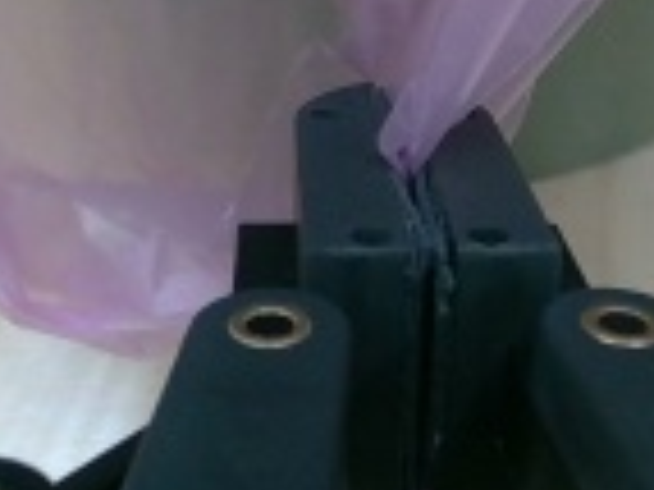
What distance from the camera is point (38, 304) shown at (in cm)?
18.2

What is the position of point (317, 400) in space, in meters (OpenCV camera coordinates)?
(-0.001, 0.010, 0.068)

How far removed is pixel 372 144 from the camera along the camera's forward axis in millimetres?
108

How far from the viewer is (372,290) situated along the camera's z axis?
0.086 meters

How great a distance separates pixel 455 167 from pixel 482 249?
0.74 inches

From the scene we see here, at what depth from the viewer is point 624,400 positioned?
0.069 m

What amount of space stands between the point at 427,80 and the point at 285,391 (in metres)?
0.061

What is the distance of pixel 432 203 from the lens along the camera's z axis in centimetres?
9.6

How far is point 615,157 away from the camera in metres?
0.176

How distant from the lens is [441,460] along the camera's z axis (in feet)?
0.296

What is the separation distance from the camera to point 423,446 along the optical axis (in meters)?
0.092

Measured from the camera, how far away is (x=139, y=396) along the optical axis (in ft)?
0.568

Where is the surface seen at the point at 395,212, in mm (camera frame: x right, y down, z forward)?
(6, -3, 93)

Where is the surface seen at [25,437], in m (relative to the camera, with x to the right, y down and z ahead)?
(-0.052, 0.033, 0.173)

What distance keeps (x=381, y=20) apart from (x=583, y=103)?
0.064 meters
